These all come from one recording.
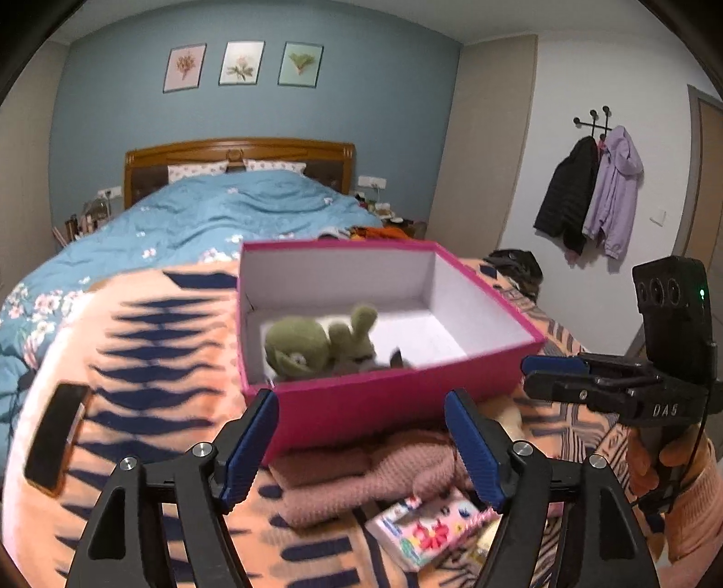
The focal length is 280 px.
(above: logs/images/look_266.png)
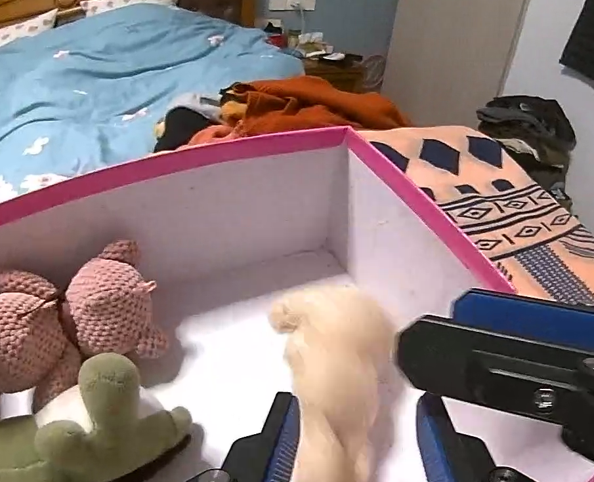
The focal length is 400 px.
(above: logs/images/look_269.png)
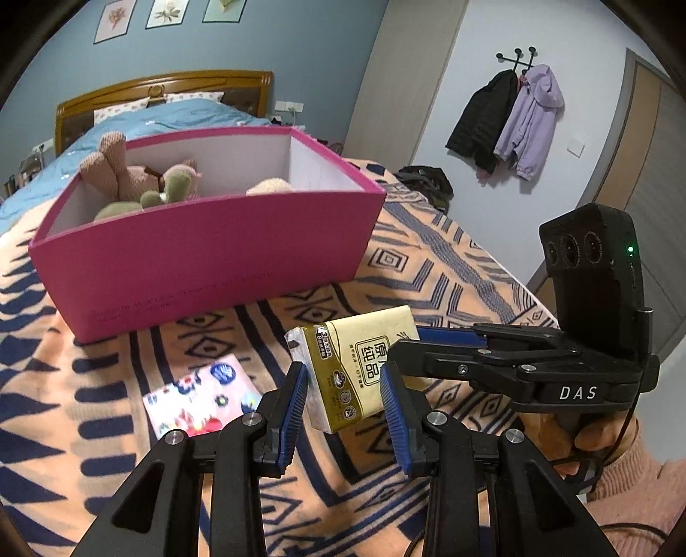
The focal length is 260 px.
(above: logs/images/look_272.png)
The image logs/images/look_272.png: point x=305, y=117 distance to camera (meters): 1.878
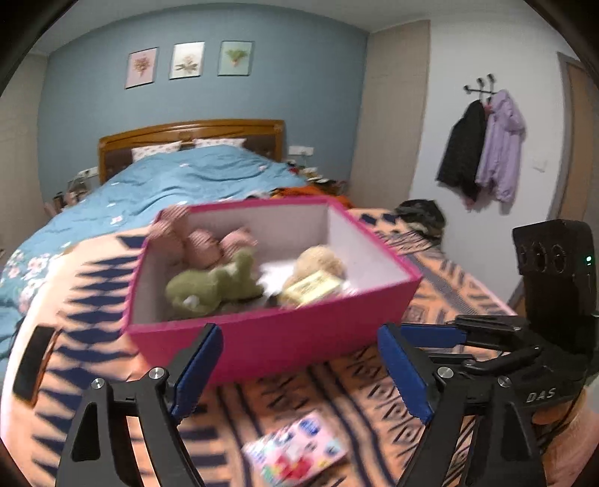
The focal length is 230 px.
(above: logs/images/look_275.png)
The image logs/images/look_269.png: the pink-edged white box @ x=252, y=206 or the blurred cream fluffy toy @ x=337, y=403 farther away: pink-edged white box
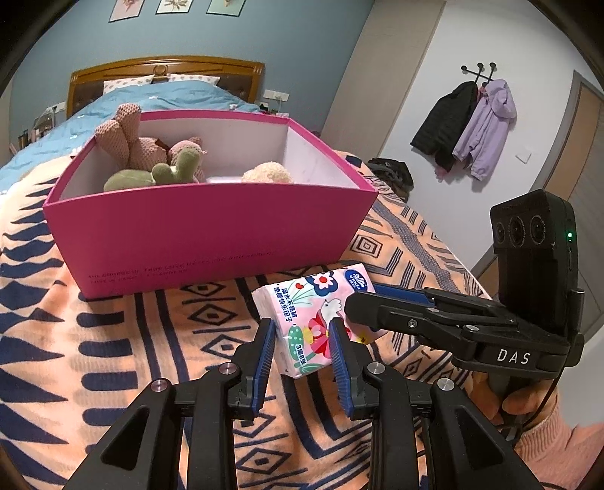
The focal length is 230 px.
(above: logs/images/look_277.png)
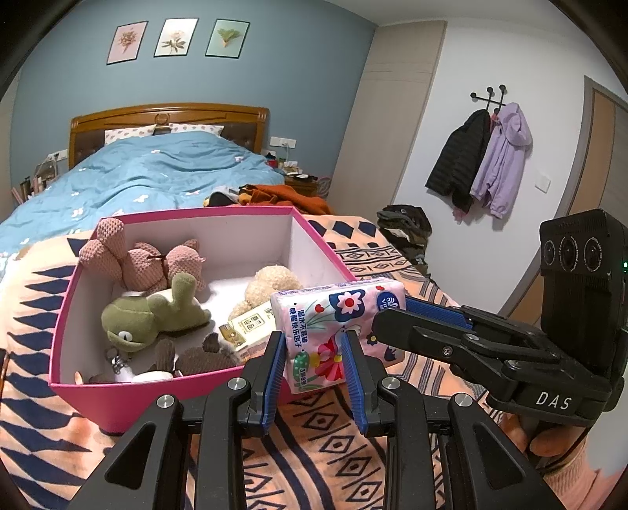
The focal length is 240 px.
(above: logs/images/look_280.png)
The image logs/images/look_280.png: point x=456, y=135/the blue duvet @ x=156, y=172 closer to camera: blue duvet @ x=156, y=172
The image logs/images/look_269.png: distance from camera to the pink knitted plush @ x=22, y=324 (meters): 0.173
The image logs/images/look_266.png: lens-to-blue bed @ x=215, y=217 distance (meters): 1.067
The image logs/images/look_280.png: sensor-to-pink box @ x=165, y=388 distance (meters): 0.120
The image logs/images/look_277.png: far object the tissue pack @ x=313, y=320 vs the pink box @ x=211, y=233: pink box
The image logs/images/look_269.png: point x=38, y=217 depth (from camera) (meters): 0.203
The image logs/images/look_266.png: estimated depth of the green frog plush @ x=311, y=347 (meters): 0.266
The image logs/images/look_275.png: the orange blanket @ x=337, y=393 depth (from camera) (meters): 0.219
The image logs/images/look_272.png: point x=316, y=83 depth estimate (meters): 1.655
